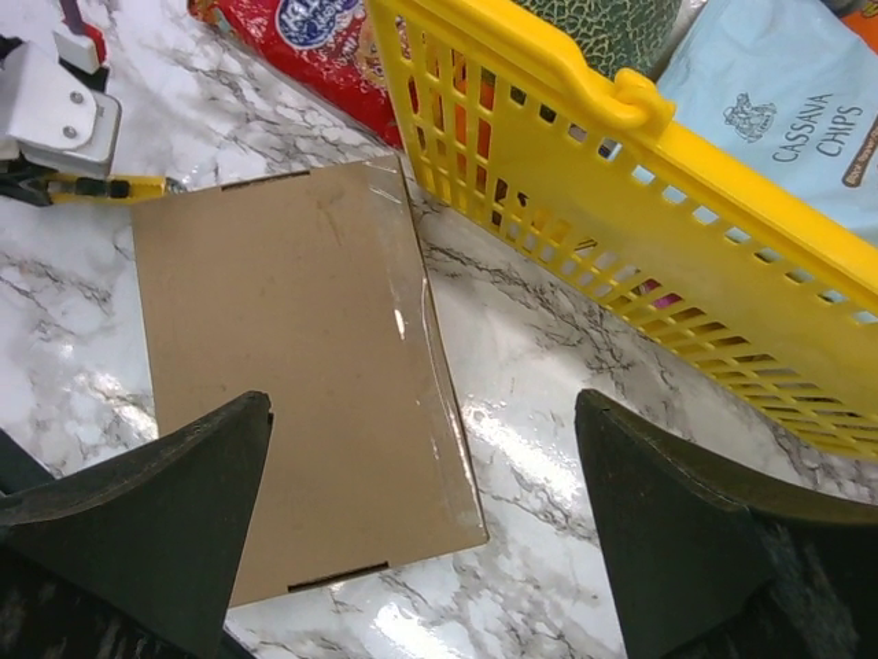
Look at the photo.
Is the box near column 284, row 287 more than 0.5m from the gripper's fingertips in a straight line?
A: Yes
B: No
B
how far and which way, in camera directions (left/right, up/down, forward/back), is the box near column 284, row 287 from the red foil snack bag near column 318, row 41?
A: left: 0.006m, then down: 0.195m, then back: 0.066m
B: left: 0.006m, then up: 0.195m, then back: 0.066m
A
